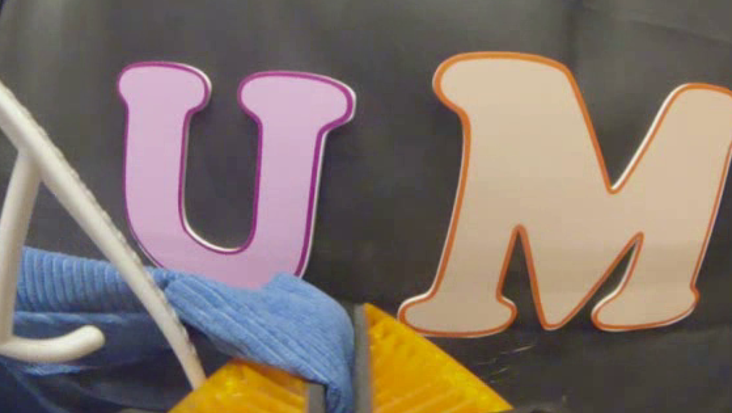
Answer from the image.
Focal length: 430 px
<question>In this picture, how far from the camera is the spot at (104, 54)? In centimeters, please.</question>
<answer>43.3 centimeters.</answer>
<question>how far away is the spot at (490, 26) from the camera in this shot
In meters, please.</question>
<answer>0.342 meters.</answer>
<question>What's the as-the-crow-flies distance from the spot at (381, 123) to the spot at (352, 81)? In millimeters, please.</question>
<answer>53 millimeters.</answer>
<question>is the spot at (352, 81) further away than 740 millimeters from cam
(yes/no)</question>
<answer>No.</answer>
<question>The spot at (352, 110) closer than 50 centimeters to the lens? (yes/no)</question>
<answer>Yes.</answer>
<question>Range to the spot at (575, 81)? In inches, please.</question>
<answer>12.3 inches.</answer>
